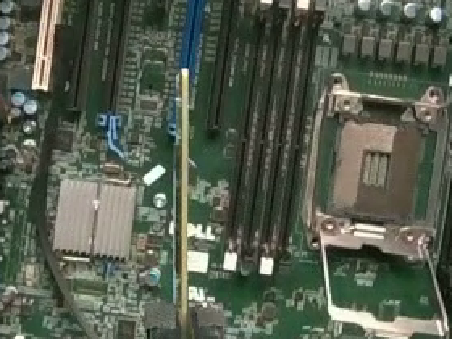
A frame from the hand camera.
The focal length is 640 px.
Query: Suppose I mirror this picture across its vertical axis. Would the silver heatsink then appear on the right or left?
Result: Right
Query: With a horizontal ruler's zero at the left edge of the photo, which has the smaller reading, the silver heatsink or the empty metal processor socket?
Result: The silver heatsink
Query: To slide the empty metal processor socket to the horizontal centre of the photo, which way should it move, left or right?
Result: Left
